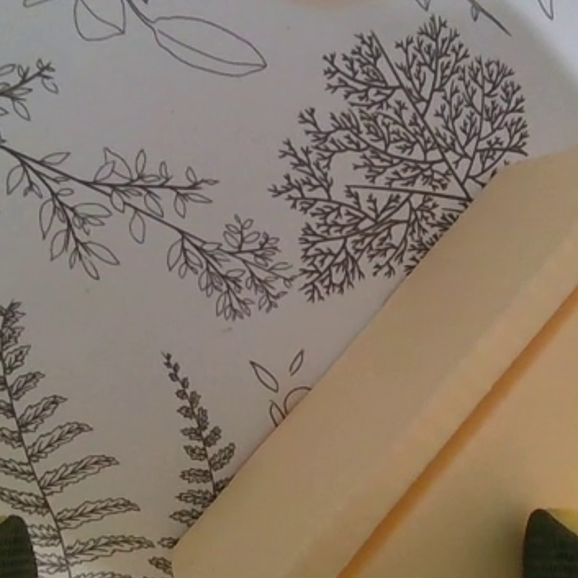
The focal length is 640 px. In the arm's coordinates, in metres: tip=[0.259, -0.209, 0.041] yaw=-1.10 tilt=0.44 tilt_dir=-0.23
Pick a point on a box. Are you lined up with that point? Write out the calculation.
Box: at (518, 408)
Where the gripper would land: (273, 543)
Error right in the image ≈ 0.034 m
Error up in the image ≈ 0.020 m
Image right, in the arm's axes = (cos(yaw), sin(yaw)) = (cos(-1.10), sin(-1.10)) = (0.454, -0.891)
Image up, in the arm's axes = (-sin(yaw), cos(yaw)) = (0.891, 0.454)
Move = error right · image right + error up · image up = 0.034 · (0.454, -0.891) + 0.020 · (0.891, 0.454) = (0.033, -0.021) m
Target = tip + move = (0.259, -0.209) + (0.033, -0.021) = (0.292, -0.230) m
Length of the move = √(0.033² + (-0.021)²) = 0.039 m
Lined up (within 0.02 m)? 0.039 ≥ 0.02, so no
